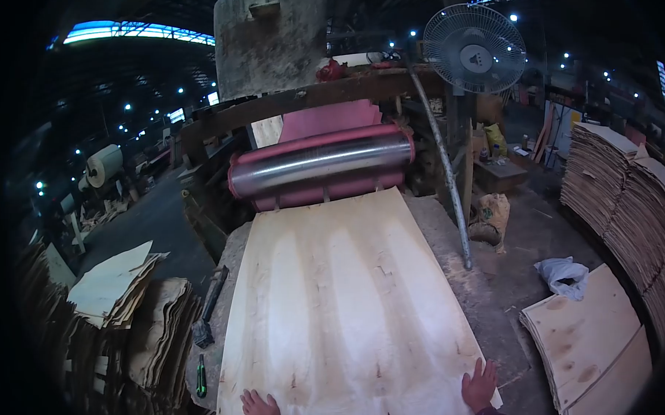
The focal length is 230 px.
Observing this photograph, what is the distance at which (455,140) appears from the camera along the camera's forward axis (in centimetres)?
105.9

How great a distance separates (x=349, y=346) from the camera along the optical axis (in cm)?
61.5

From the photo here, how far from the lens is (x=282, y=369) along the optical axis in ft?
1.892

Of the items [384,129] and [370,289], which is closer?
[370,289]

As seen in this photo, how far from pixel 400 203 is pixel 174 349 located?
1.575 metres

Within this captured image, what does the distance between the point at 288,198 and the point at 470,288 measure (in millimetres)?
1185

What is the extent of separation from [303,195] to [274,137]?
3988 mm

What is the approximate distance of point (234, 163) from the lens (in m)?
1.323

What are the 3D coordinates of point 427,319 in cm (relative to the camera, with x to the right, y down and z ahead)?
(30.4, 36.9, 62.3)

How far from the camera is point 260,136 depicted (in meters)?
4.855

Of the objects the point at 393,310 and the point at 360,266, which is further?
the point at 360,266

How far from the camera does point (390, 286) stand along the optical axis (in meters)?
0.770

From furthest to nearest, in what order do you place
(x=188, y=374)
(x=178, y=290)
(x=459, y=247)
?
(x=178, y=290) → (x=459, y=247) → (x=188, y=374)

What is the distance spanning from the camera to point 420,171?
1538mm

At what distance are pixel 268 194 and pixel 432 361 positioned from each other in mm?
1432

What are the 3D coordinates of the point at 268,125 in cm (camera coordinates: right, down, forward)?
(-147.6, -185.0, 476.2)

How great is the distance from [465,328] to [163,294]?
65.33 inches

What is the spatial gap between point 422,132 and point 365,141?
0.477m

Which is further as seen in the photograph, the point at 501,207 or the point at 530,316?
the point at 501,207

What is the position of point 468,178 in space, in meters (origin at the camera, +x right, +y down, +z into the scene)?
(0.806, -0.174, 1.155)

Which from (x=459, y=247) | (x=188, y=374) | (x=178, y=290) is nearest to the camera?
(x=188, y=374)

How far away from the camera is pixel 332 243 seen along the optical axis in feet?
3.454

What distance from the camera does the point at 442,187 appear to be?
3.952 feet
